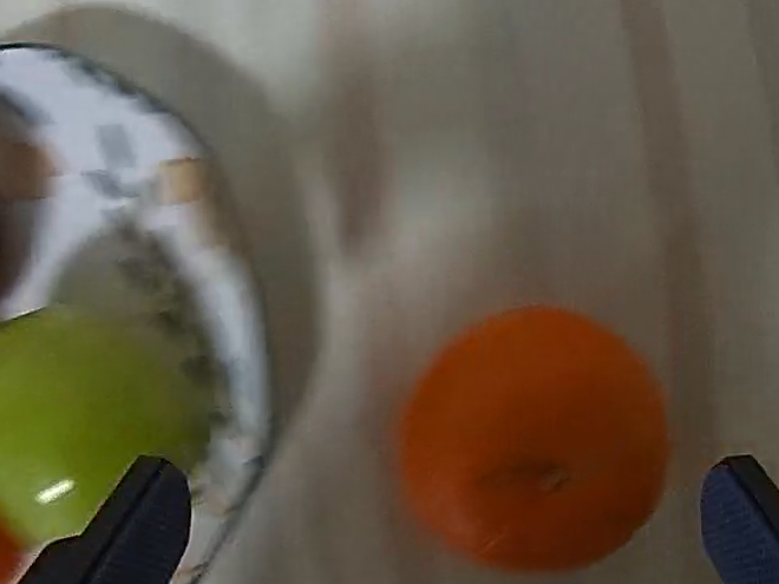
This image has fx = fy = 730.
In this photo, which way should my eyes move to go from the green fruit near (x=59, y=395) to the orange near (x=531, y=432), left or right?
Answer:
right
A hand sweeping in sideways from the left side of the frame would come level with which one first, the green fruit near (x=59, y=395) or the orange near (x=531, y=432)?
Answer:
the green fruit
